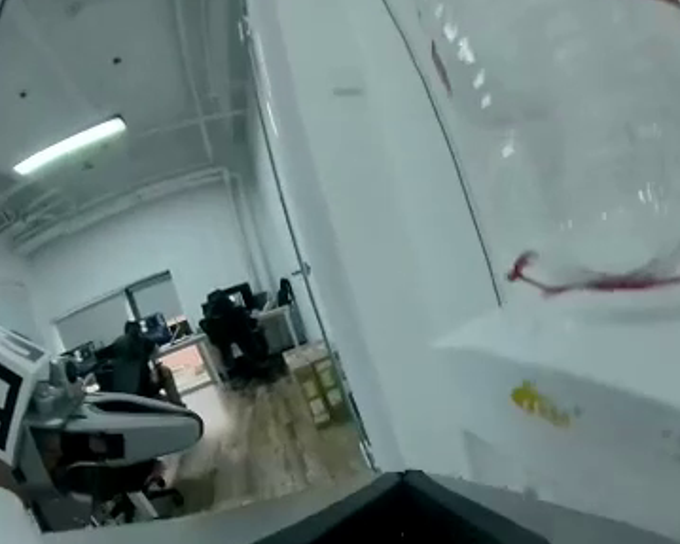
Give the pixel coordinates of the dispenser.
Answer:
(629,398)

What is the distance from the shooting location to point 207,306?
3019 mm

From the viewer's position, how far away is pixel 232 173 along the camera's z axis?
13.526ft

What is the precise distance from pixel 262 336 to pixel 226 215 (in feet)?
6.167

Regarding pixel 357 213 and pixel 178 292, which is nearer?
pixel 357 213

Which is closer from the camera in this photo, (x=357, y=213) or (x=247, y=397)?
(x=357, y=213)

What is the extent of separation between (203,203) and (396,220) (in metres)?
4.090

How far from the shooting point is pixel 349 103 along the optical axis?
77.1cm

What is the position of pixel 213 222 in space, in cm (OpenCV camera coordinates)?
(-182.6, -73.6, 418.5)

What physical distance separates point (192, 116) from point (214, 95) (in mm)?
371

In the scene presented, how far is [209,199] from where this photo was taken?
13.729ft

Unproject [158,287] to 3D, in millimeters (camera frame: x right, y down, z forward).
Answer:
(-2639, 131, 4006)

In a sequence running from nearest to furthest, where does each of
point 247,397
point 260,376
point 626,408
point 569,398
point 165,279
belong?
point 626,408 → point 569,398 → point 247,397 → point 260,376 → point 165,279

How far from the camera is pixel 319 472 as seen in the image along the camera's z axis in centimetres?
130.2

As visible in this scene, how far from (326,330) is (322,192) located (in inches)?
13.96

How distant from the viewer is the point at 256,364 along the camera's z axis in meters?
3.330

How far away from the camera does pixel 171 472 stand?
5.680ft

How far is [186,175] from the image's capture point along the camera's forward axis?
12.864ft
